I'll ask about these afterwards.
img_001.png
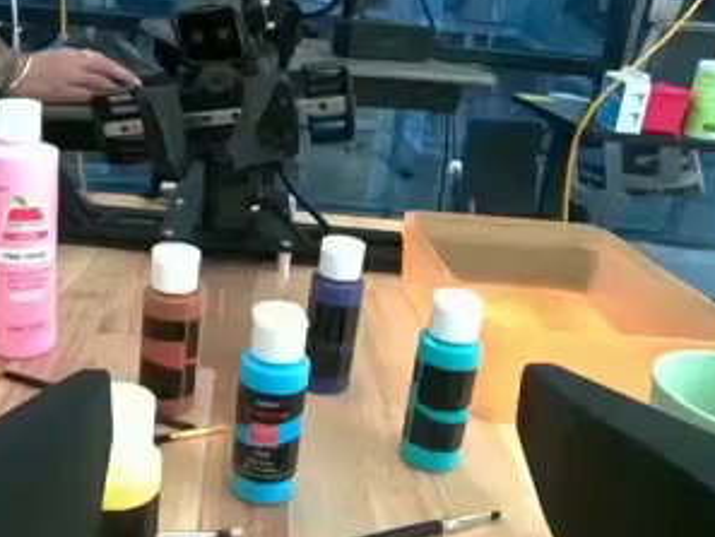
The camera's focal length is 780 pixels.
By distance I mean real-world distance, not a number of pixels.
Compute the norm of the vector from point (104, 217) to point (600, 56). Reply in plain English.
approx 341.3 centimeters

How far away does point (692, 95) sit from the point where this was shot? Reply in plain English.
234.3 centimeters.

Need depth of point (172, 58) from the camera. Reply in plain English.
54.7 centimeters from the camera.

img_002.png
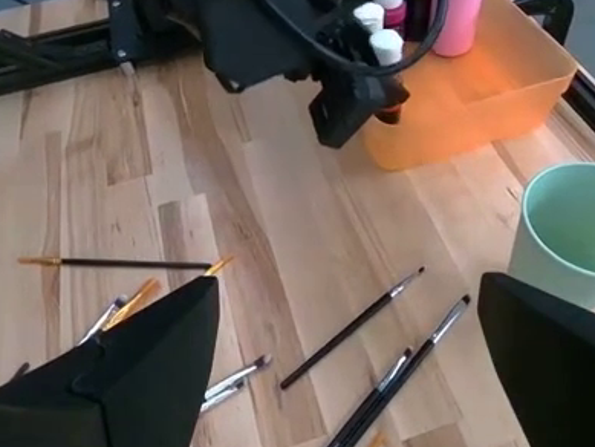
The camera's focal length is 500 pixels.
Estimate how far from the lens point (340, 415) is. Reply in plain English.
33.7 centimeters or so.

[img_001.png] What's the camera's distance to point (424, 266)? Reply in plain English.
Somewhere near 61.8 centimeters.

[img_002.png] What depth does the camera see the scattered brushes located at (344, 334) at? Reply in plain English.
36.6 centimeters.

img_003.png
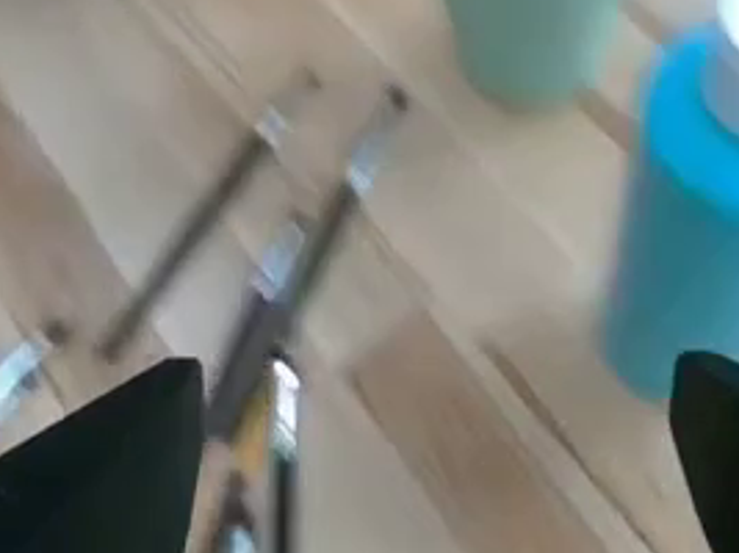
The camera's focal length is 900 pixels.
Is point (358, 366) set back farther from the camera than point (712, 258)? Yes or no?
yes

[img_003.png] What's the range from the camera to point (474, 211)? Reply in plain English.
Looks like 33.4 centimeters.

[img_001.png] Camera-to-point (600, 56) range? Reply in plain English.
It's about 372.5 centimeters away.

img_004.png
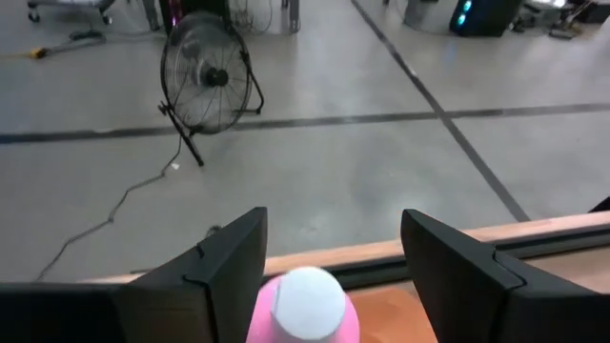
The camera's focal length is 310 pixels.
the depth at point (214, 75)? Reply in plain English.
Maybe 145.3 centimeters.

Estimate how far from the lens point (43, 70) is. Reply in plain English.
It's about 200.1 centimeters away.

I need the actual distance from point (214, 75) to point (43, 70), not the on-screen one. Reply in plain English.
roughly 142.1 centimeters

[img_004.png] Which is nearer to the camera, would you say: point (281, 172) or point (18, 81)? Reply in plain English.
Closer: point (281, 172)

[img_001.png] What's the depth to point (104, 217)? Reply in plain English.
72.4 centimeters from the camera.

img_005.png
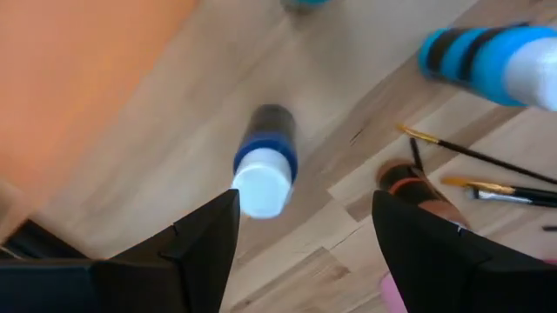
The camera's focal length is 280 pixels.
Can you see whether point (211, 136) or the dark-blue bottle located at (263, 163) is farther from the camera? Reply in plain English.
Point (211, 136) sits farther back.

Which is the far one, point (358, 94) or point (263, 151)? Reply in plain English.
Point (358, 94).

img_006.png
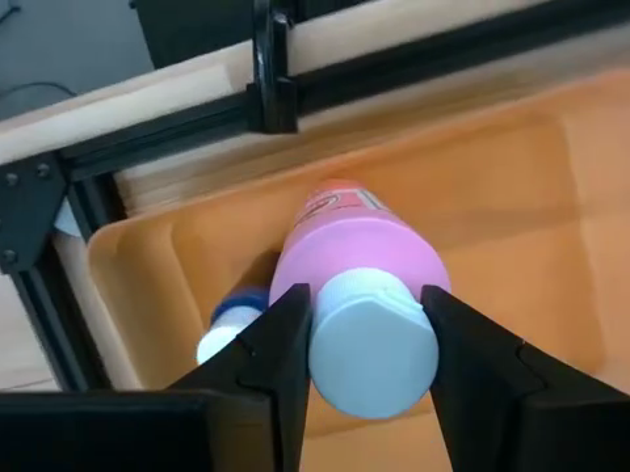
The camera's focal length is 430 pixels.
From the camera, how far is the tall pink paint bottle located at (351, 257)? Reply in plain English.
Around 10.6 centimeters.

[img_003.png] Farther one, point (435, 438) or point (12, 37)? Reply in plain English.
Point (12, 37) sits farther back.

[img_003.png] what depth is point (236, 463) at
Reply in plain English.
The camera is 30.8 centimeters from point (236, 463).

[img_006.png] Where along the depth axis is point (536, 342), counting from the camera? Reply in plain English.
Approximately 25.0 centimeters.

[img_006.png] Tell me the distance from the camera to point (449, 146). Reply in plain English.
It's 23.0 centimeters away.

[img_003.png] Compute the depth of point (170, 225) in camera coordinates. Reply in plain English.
Estimated at 35.2 centimeters.

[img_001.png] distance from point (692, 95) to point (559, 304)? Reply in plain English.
Estimated: 186.6 centimeters.

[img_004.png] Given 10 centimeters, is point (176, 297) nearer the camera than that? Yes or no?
yes

